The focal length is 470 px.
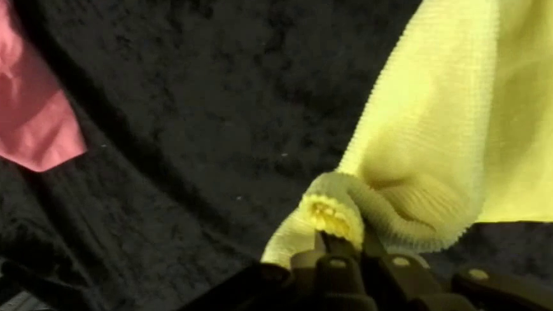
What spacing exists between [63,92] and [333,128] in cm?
23.1

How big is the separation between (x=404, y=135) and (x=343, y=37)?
0.087 meters

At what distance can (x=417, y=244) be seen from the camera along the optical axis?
0.156m

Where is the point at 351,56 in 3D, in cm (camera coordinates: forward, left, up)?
(23.3, -3.6, 4.8)

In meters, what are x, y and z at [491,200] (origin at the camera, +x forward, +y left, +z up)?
(0.211, -0.095, -0.020)

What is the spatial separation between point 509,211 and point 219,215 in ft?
0.621

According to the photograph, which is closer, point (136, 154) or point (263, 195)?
point (263, 195)

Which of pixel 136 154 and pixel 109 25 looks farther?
pixel 136 154

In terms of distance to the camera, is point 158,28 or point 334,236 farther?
point 158,28

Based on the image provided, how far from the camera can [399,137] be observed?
160mm

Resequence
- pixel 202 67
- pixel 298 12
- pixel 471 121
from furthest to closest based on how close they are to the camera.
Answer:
pixel 202 67
pixel 298 12
pixel 471 121

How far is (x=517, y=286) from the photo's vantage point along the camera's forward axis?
4.58 inches

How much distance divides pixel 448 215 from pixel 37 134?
0.325m

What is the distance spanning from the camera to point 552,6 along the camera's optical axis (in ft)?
0.573

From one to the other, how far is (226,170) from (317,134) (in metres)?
0.077

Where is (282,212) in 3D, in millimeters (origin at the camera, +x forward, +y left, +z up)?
(298, -4, -36)

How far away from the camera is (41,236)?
0.497 metres

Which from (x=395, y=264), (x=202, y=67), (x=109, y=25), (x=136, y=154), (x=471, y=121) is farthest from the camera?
(x=136, y=154)

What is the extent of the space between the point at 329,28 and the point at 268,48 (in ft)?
0.122

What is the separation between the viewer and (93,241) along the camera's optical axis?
44.7 centimetres

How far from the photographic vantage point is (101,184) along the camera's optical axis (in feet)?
1.307

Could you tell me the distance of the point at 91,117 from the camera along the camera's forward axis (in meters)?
0.362

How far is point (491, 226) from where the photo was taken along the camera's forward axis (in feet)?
0.761
